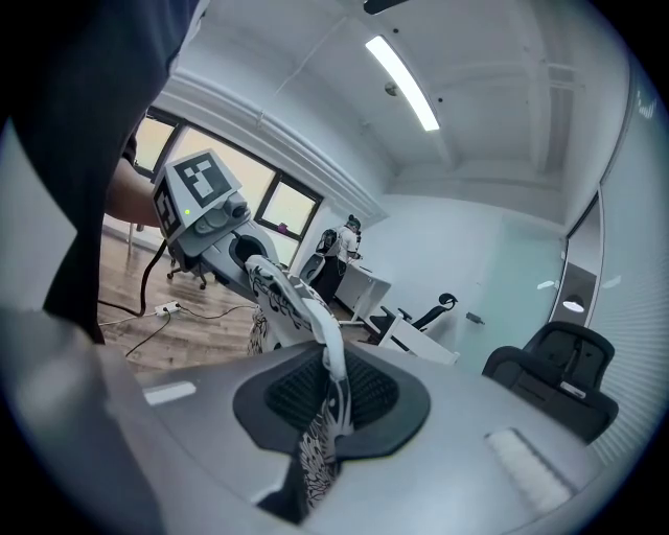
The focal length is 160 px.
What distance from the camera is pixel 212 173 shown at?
136mm

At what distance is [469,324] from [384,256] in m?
1.67

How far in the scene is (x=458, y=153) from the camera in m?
1.93

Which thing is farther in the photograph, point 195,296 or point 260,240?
point 195,296

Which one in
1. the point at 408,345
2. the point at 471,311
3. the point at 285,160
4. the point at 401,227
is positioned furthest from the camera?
the point at 401,227

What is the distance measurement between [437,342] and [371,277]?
4.058ft

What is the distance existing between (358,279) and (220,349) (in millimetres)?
2441

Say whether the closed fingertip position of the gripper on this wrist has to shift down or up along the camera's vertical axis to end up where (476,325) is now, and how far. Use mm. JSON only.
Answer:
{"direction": "down", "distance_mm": 647}

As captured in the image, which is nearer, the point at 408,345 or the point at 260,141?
the point at 408,345

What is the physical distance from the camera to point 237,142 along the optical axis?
66.02 inches

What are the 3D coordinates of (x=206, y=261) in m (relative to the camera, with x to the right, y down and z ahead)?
(-0.148, -0.004, 0.147)

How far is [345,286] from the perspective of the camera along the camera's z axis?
320.0 cm

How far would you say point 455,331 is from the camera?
159.2cm

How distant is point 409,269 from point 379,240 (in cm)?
82.9

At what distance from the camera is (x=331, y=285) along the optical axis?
224.9 cm

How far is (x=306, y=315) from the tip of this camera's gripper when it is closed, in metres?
0.02

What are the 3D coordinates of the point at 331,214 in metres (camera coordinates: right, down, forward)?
(-0.117, -0.944, 2.831)

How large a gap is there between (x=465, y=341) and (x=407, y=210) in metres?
2.21

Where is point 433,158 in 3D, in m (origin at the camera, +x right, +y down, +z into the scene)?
(1.759, -1.993, 2.325)

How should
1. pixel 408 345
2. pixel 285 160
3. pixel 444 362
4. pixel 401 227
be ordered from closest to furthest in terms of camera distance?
pixel 444 362
pixel 408 345
pixel 285 160
pixel 401 227

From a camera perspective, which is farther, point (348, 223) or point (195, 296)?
point (348, 223)

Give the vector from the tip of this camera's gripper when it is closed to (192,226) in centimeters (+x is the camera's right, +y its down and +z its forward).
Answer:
(-15.1, -9.6, 2.7)

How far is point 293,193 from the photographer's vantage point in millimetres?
2543

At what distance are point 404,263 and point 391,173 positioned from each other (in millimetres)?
2037

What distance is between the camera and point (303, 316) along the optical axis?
0.380 feet

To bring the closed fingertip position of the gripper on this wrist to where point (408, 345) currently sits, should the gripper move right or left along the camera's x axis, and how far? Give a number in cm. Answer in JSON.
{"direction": "right", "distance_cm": 35.7}

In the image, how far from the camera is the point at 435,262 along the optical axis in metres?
2.02
